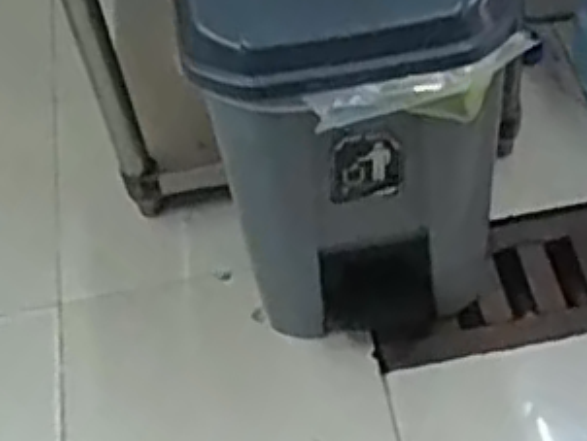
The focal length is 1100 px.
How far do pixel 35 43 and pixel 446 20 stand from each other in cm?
93.4

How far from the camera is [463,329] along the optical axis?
1.38 m

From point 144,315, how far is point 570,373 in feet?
1.78

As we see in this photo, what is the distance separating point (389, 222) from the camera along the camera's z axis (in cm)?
124.6

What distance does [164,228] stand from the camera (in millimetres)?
1535

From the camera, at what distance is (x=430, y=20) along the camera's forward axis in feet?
3.33

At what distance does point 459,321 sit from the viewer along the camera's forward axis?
138.7 cm

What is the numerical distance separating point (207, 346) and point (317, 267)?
20.0 cm

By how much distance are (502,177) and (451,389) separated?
32.6cm

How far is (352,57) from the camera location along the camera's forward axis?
3.384ft

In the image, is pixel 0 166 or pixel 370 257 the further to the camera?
pixel 0 166

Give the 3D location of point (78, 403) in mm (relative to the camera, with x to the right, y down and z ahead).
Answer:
(-262, 224, 1363)

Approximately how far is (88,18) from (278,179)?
0.32 meters

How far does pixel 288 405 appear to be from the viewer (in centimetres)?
130.9

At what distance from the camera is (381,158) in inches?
44.82

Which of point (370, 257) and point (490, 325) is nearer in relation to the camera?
point (370, 257)

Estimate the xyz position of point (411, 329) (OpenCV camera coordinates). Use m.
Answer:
(0.147, 0.136, 1.368)

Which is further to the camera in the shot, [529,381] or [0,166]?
[0,166]

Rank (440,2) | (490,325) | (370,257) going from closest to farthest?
(440,2)
(370,257)
(490,325)

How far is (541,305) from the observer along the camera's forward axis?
140.9 centimetres

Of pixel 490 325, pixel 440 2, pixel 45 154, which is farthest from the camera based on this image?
pixel 45 154

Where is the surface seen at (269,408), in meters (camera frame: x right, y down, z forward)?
(-0.029, 0.225, 1.316)

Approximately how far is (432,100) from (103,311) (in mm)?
601
